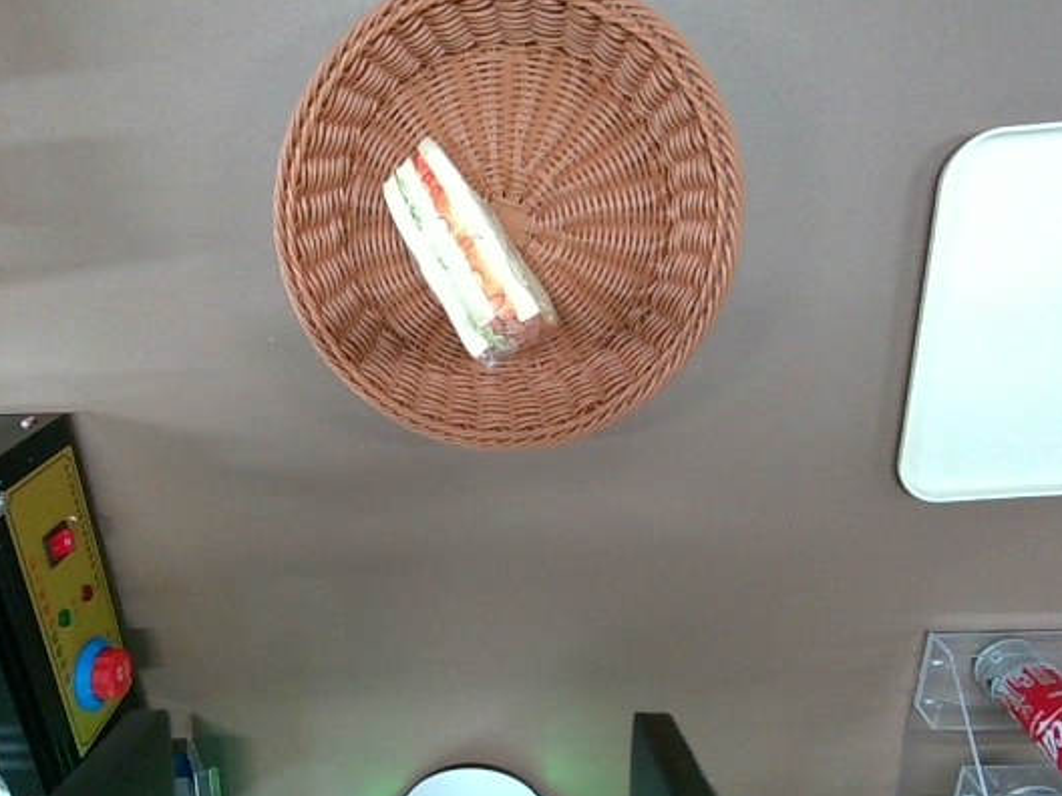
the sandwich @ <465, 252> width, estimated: 5.5cm
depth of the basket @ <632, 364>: 54.2cm
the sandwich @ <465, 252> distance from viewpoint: 45.9cm
